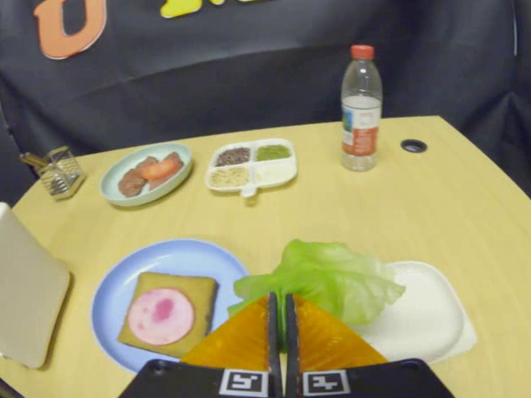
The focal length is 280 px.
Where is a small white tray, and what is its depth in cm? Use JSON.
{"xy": [271, 173], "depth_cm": 46.9}
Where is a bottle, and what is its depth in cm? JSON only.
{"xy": [362, 85], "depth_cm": 38.2}
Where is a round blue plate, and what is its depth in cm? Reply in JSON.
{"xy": [183, 256], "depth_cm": 32.1}
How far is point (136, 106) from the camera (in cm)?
69.4
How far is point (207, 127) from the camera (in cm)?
76.2
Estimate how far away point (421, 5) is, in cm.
55.7
